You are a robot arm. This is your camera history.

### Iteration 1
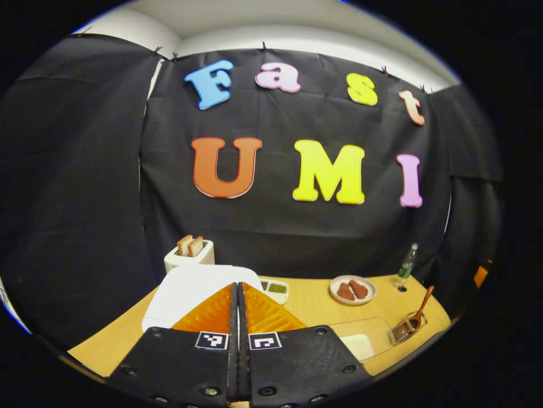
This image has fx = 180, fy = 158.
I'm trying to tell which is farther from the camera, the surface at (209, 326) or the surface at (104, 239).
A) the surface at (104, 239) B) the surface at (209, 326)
A)
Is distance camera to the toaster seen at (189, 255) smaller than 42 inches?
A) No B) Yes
B)
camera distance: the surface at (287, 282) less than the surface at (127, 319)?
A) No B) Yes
A)
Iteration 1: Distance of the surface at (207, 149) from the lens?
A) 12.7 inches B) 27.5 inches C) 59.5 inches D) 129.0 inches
B)

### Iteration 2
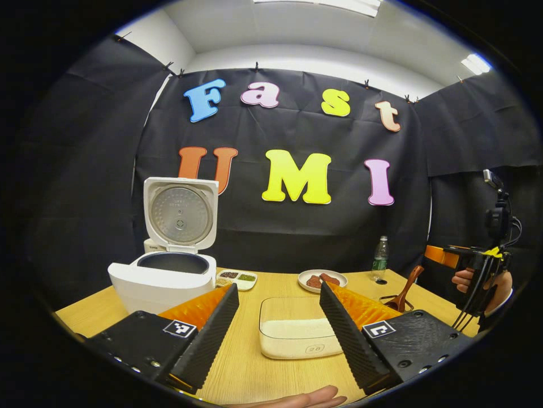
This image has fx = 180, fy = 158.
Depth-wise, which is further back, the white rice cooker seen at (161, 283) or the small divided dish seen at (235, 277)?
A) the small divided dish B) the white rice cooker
A)
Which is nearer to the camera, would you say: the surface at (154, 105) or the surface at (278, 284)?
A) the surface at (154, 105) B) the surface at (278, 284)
B)
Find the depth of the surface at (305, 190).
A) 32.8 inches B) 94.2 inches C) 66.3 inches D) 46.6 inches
A)

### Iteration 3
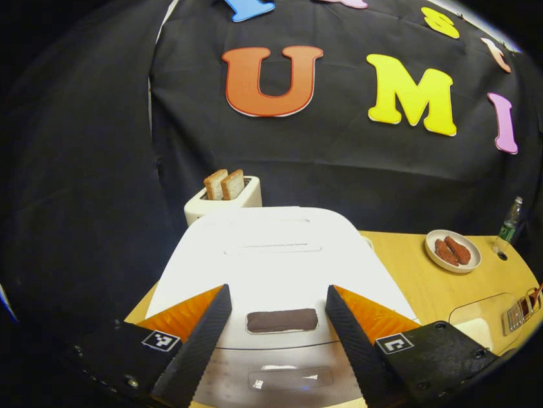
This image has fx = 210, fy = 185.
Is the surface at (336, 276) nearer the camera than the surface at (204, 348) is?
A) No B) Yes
A)
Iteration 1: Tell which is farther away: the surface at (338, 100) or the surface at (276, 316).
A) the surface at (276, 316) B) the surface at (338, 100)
B)
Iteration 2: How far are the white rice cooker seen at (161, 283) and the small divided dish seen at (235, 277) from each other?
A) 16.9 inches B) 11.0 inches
A)
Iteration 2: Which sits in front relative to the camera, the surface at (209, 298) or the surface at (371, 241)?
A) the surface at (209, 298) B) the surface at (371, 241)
A)
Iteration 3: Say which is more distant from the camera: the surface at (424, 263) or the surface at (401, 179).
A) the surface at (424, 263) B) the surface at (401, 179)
B)
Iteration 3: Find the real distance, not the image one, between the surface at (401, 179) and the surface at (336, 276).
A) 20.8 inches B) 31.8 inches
A)
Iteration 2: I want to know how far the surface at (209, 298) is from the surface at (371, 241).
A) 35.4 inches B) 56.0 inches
A)
